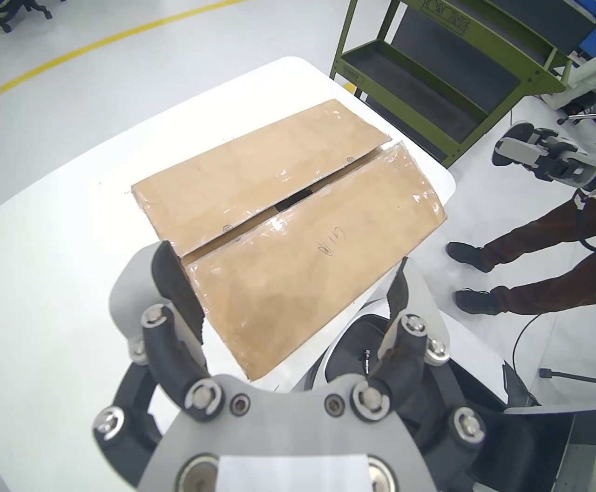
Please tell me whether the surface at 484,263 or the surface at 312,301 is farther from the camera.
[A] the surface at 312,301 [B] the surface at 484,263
B
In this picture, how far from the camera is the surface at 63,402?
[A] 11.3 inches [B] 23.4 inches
A
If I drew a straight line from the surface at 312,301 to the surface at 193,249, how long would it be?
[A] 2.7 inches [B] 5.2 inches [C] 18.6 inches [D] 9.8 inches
B
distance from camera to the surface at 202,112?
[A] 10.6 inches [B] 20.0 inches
B
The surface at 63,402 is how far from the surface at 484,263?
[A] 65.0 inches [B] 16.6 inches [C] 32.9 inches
A
